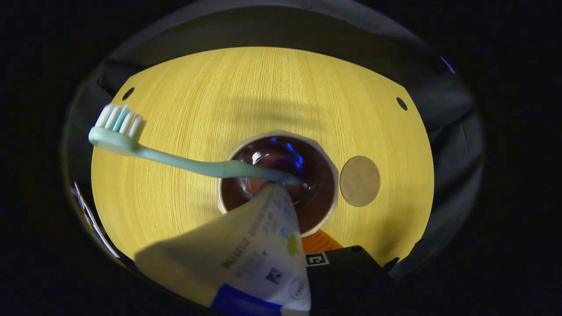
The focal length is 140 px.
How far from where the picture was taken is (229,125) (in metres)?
0.244

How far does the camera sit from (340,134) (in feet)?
0.880

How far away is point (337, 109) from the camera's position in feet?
0.914

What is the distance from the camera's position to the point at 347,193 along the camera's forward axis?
0.819 feet

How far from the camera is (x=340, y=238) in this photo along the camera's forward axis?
229mm

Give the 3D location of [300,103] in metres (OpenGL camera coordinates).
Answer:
(0.042, 0.137, -0.270)

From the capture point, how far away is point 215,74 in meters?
0.259

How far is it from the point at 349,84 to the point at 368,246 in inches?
19.74

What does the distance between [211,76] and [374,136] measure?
0.446 meters

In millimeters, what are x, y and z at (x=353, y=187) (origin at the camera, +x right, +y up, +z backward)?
(150, -62, -257)

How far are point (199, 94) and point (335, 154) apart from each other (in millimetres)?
329

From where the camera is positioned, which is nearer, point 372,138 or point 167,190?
point 167,190

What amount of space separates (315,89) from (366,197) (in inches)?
11.90

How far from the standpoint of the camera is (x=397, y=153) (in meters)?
0.308

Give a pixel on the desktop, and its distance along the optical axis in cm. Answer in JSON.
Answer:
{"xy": [184, 109], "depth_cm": 23.3}

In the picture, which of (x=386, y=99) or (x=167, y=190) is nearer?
(x=167, y=190)

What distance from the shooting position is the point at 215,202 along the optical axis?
0.216 m
